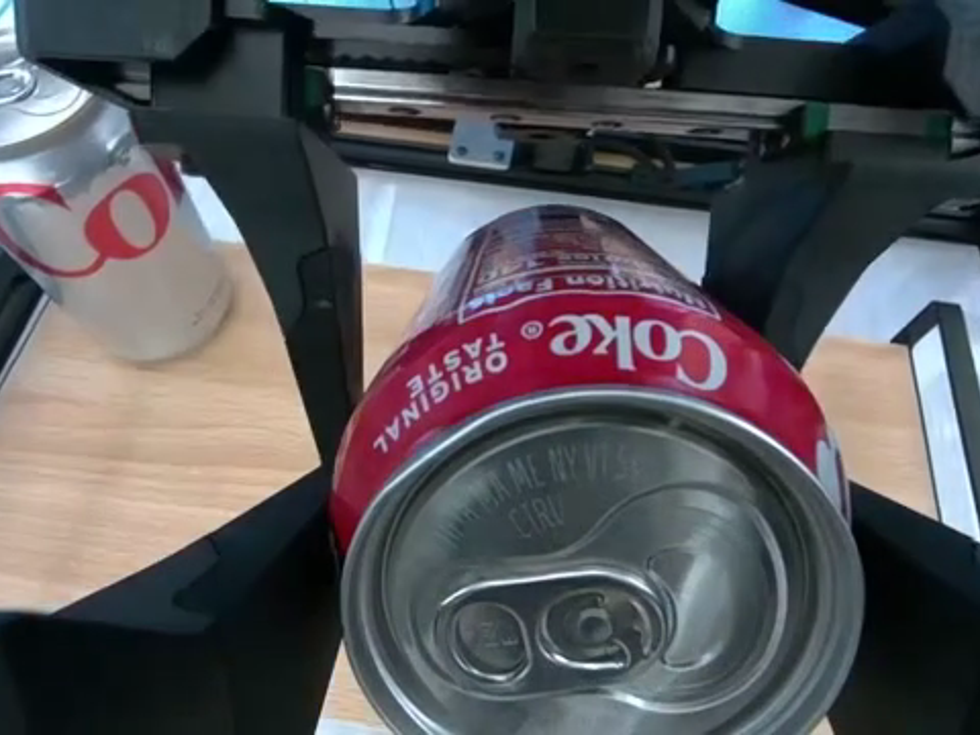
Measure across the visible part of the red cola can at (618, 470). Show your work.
Real size ≈ 5.5 cm
Endpoints: (337, 470), (842, 470)
Size in pixels = 842 − 337 = 505 px
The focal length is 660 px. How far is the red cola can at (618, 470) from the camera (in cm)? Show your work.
Depth = focal length × real size / size in pixels = 660 × 5.5 / 505 = 7.2 cm
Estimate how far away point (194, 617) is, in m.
0.061
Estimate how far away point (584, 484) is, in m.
0.066
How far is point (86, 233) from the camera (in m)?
0.212
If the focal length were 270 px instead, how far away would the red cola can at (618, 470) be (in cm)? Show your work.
Depth = focal length × real size / size in pixels = 270 × 5.5 / 505 = 2.9 cm
